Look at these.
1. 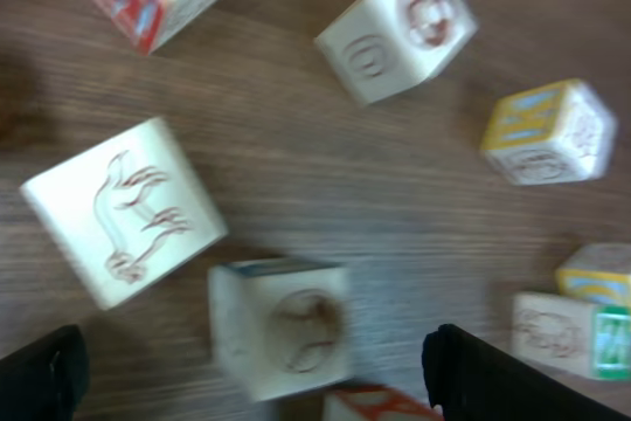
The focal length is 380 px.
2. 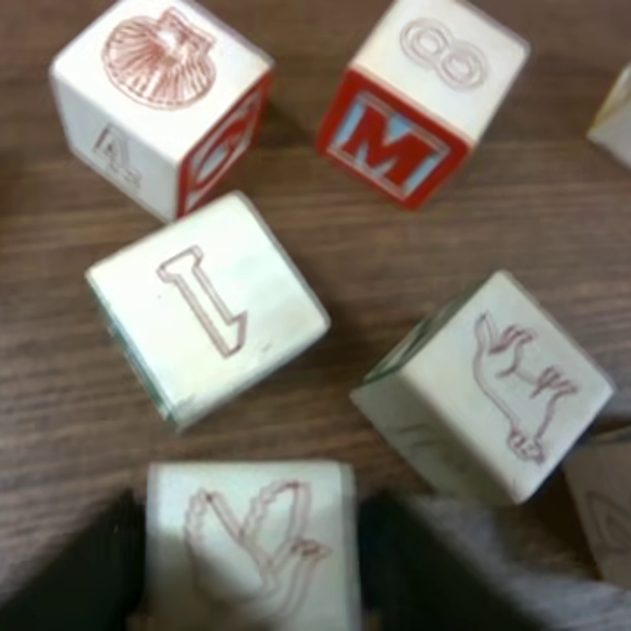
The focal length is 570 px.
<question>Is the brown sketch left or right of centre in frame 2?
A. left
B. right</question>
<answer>B</answer>
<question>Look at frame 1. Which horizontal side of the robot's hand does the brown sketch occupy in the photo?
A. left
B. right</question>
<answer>A</answer>
